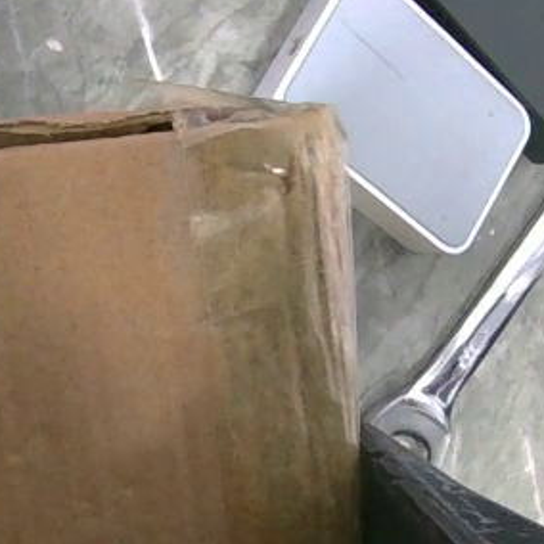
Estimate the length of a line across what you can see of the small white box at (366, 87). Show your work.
Real size ≈ 10.7 cm
Edge pixels: (297, 21), (491, 205)
Apparent size = √((491 - 297)² + (205 - 21)²) = 267 px
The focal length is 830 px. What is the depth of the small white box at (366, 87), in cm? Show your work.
Depth = focal length × real size / apparent size = 830 × 10.7 / 267 = 33.3 cm
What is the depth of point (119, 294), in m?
0.110
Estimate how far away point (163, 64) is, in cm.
29.9
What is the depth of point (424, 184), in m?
0.319
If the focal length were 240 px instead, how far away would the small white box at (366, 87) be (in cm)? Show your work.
Depth = focal length × real size / apparent size = 240 × 10.7 / 267 = 9.6 cm
